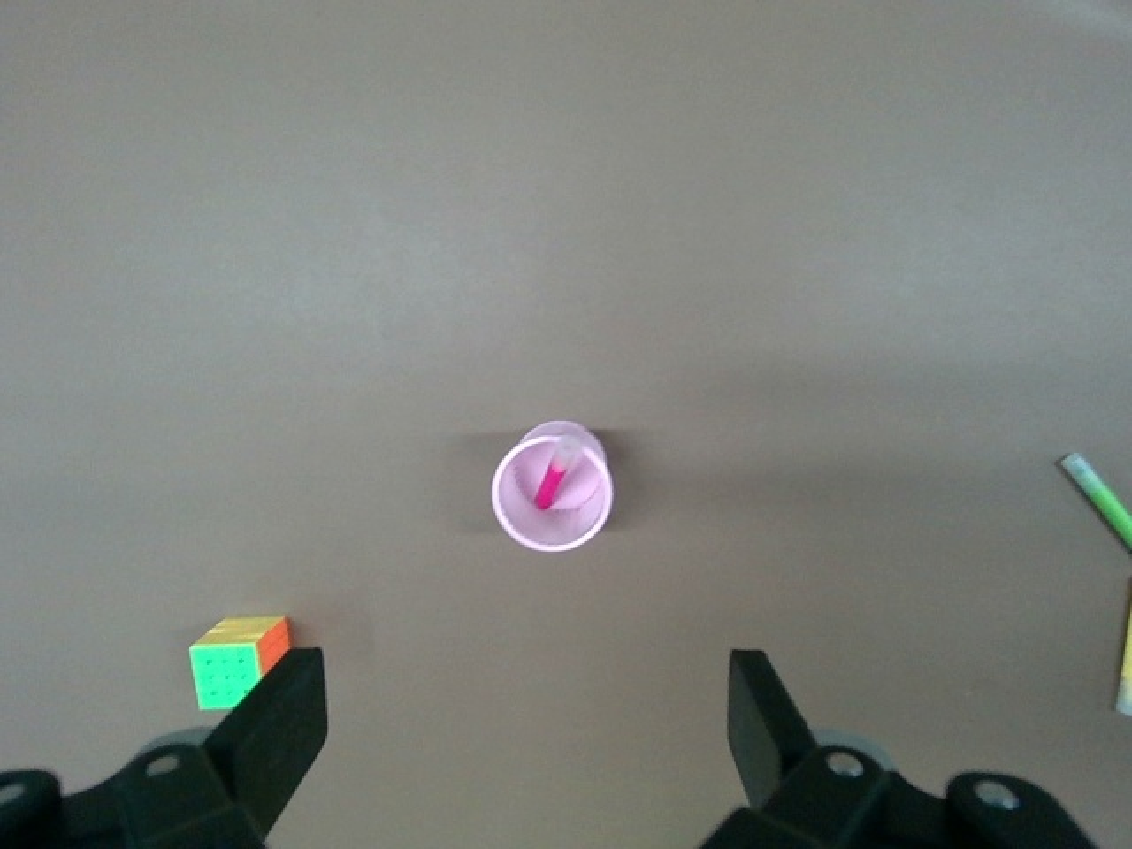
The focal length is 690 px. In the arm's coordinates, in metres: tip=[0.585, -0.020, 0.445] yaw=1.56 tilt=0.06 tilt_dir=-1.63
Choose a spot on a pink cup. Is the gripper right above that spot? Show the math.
Pink cup: at (575, 517)
Spot straight below the gripper: (589, 460)
Offset right in the picture ≈ -0.012 m
Offset up in the picture ≈ -0.046 m
Picture right, in the arm's axes = (cos(yaw), sin(yaw)) = (cos(1.56), sin(1.56)) = (0.011, 1.000)
Picture up, in the arm's axes = (-sin(yaw), cos(yaw)) = (-1.000, 0.011)
Move = offset right × picture right + offset up × picture up = -0.012 × (0.011, 1.000) + (-0.046) × (-1.000, 0.011) = (0.046, -0.013) m
Target = tip + move = (0.585, -0.020) + (0.046, -0.013) = (0.631, -0.033) m
Length of the move = √(0.046² + (-0.013)²) = 0.048 m
Lined up (within 0.02 m)? 0.048 ≥ 0.02, so no
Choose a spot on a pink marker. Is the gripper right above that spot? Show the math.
Pink marker: at (563, 455)
Spot straight below the gripper: (589, 460)
Offset right in the picture ≈ -0.019 m
Offset up in the picture ≈ 0.010 m
Picture right, in the arm's axes = (cos(yaw), sin(yaw)) = (cos(1.56), sin(1.56)) = (0.011, 1.000)
Picture up, in the arm's axes = (-sin(yaw), cos(yaw)) = (-1.000, 0.011)
Move = offset right × picture right + offset up × picture up = -0.019 × (0.011, 1.000) + 0.010 × (-1.000, 0.011) = (-0.010, -0.019) m
Target = tip + move = (0.585, -0.020) + (-0.010, -0.019) = (0.575, -0.039) m
Length of the move = √((-0.010)² + (-0.019)²) = 0.021 m
Lined up (within 0.02 m)? 0.021 ≥ 0.02, so no
